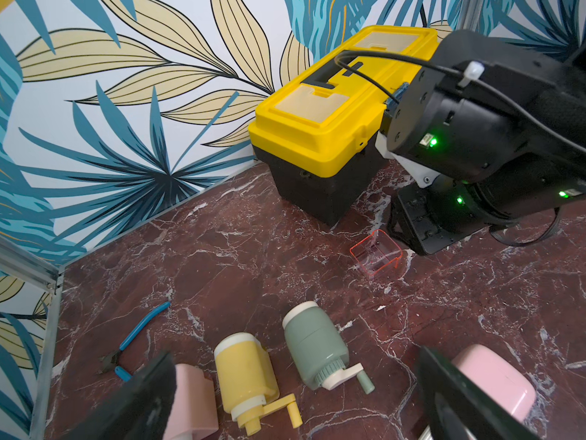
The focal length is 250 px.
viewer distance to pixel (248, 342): 28.0 centimetres
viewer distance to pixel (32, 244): 49.8 centimetres
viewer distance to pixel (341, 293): 37.0 centimetres
